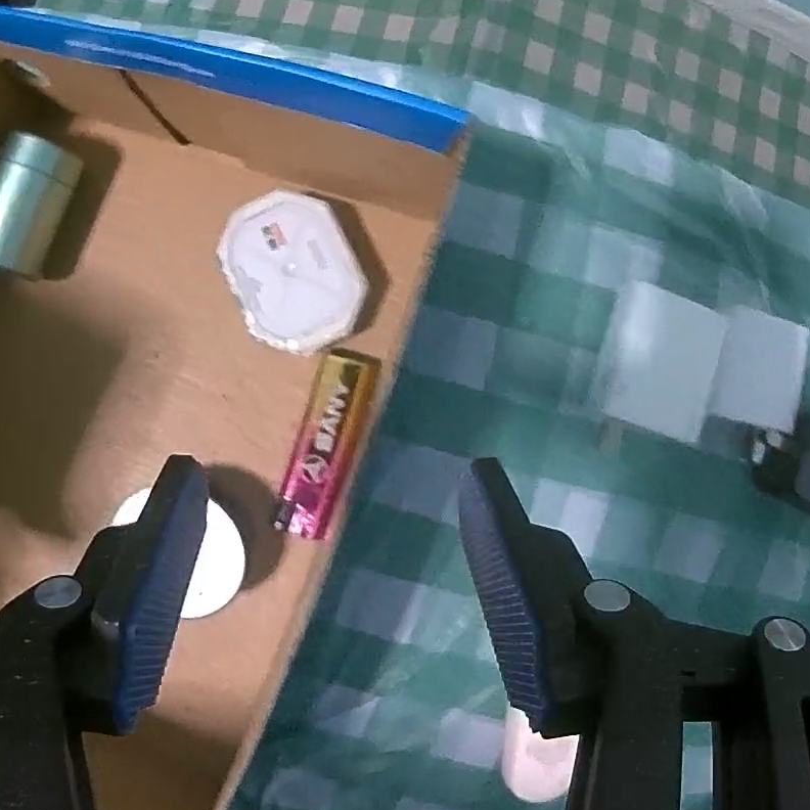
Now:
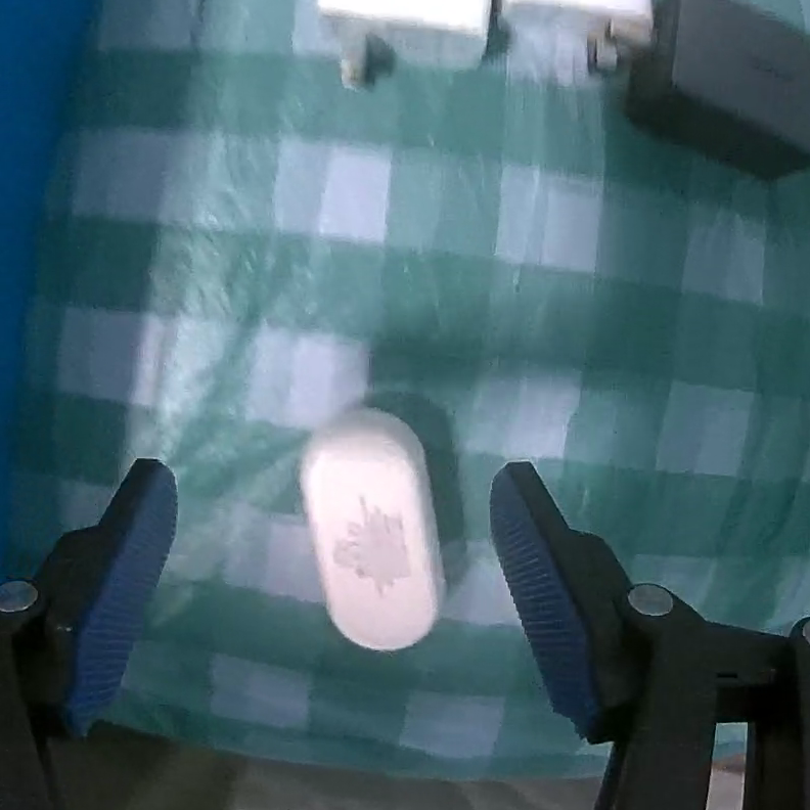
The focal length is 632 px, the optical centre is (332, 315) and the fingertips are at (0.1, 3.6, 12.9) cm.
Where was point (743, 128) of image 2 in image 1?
out of view
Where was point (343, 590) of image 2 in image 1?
[525, 769]
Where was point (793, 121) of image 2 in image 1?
out of view
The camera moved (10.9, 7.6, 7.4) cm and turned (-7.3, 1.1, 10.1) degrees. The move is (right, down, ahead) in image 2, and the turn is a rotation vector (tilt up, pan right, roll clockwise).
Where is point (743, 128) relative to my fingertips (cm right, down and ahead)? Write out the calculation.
Match in image 1: out of view, so can't triangulate
Depth by eye ≈ 15.1 cm
Right of the camera ≈ 12.1 cm
Down from the camera ≈ -5.5 cm
From the fingertips = (right, down, depth) - fingertips = (12.1, -5.5, 15.1) - (0.1, 3.6, 12.9) = (12.0, -9.1, 2.2) cm
Between the fingers? no
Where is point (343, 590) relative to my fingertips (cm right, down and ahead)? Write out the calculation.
Match in image 1: (525, 769)
Lens distortion: too large to triangulate
Depth by eye ≈ 16.8 cm
Right of the camera ≈ 0.3 cm
Down from the camera ≈ 7.8 cm
From the fingertips = (right, down, depth) - fingertips = (0.3, 7.8, 16.8) - (0.1, 3.6, 12.9) = (0.2, 4.2, 3.9) cm
Between the fingers? no
